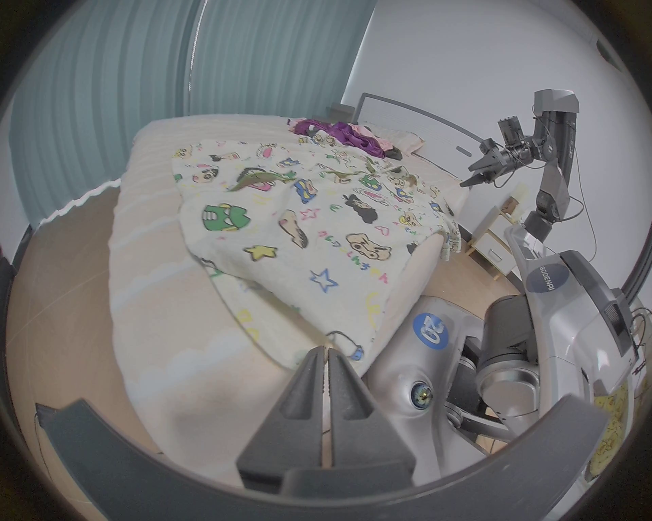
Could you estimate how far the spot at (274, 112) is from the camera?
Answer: 138.3 cm.
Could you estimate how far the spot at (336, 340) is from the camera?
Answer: 9.8 cm.
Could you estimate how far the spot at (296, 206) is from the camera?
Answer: 19.8 cm.
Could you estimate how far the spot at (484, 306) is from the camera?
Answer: 88.3 cm.
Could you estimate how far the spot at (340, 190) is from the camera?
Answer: 26.3 cm.
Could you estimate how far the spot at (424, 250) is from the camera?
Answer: 23.5 cm.
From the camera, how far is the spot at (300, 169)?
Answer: 31.0 cm.
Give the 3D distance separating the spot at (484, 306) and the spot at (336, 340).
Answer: 132.5 cm.
